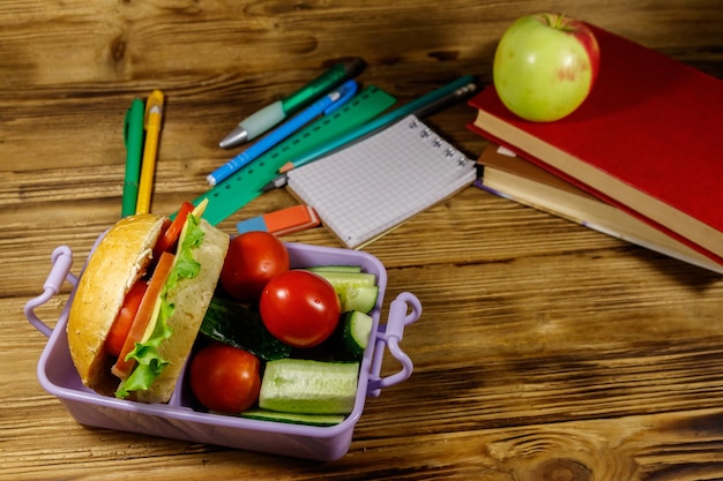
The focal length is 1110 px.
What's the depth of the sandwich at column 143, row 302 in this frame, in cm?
52.0cm.
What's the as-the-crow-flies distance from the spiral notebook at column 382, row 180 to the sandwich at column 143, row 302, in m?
0.209m.
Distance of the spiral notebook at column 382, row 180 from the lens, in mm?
682mm.
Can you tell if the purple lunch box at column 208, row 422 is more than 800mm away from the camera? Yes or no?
No.
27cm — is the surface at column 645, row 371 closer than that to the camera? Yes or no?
No.
